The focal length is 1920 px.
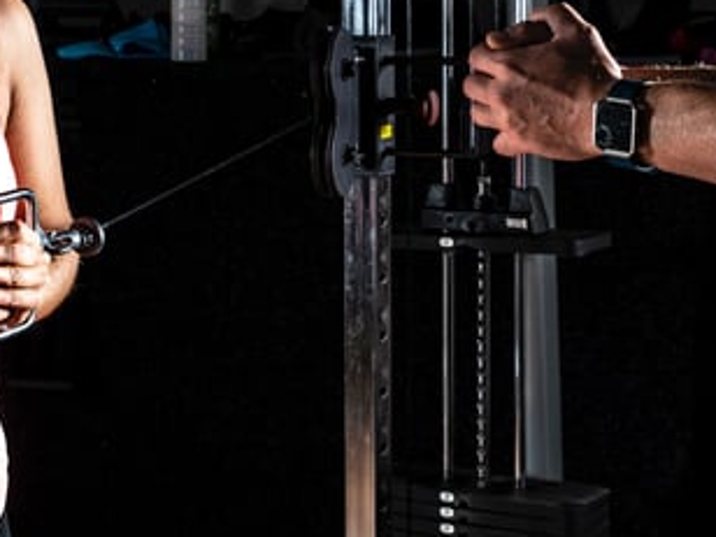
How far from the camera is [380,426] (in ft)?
6.76

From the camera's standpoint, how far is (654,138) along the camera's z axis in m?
1.52

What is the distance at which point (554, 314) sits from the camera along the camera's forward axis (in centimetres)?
290

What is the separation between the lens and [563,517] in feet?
8.77

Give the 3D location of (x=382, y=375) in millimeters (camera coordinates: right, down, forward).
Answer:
(26, 114, 2054)

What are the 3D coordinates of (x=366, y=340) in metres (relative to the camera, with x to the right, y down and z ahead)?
(0.01, 0.08, 2.04)

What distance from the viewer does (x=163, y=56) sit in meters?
3.73

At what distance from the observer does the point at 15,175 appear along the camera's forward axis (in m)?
1.87

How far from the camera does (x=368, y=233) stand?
203cm

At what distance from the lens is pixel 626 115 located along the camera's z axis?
60.1 inches

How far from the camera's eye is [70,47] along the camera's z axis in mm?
3780
